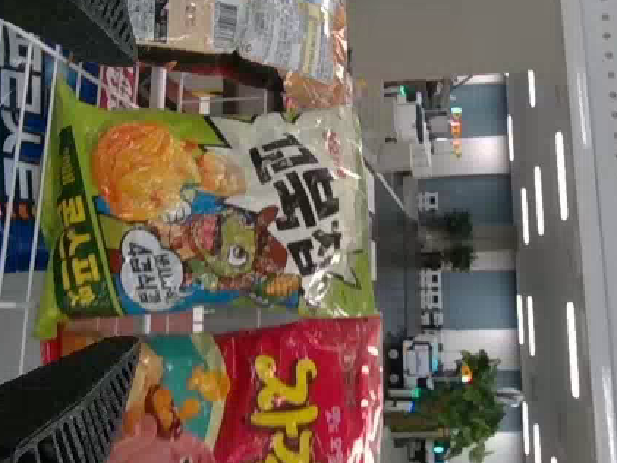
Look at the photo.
Please give distance of the surface at (125, 84) from the surface at (88, 296). Tell me briefly. Answer: Around 20.1 cm, point to point.
How far away from the viewer does the surface at (526, 6) sit? Answer in a sentence. Answer: It's 176.9 cm away.
Which sits closer to the camera, the surface at (125, 84) or the surface at (100, 431), in this frame? Answer in a sentence. Answer: The surface at (100, 431) is the nearer one.
